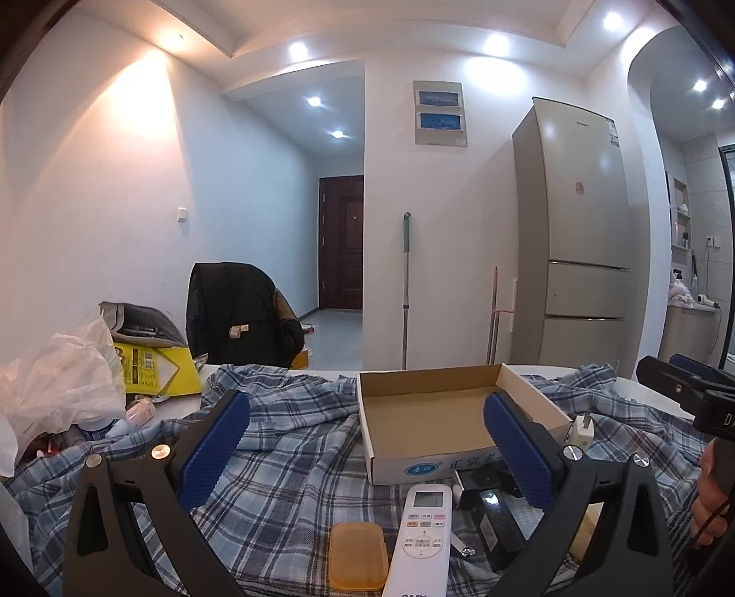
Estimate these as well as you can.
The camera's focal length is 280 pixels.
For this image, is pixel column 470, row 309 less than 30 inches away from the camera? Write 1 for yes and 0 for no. 0
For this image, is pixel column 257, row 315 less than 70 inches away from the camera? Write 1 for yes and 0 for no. 1
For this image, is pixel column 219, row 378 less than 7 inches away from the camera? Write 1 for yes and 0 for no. 0
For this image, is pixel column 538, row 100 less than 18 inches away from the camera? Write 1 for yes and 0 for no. 0
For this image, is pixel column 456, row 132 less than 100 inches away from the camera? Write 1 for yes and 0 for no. 1
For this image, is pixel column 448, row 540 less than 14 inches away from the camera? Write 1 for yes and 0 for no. 1
